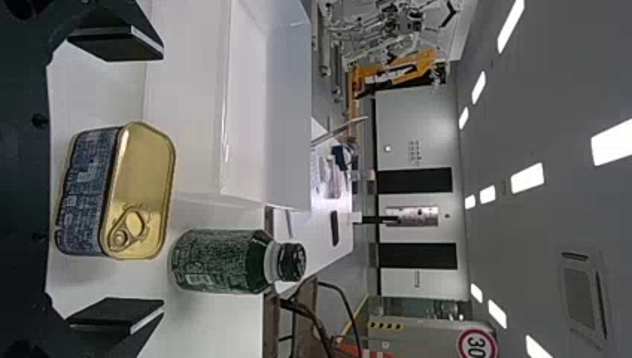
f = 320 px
Q1. Work out how far the bottle at (x=224, y=261) is from the camera's viewpoint. (Unit: centimeters)
A1. approximately 31 centimetres

Q2. From where this photo was taken, how far away is the surface at (x=559, y=58) in centimeters?
A2. approximately 345 centimetres

Q3. Distance from camera: which is greater, the surface at (x=523, y=39) or the surface at (x=279, y=73)?
A3. the surface at (x=523, y=39)

Q4. Is the surface at (x=574, y=240) nearer to the camera than the surface at (x=380, y=136), or the other way round?
A4. the surface at (x=574, y=240)

Q5. Camera distance of the surface at (x=438, y=152) in centimeters?
A5. approximately 744 centimetres

Q6. Distance of the surface at (x=412, y=154) from the lens in centimeters?
A6. approximately 756 centimetres

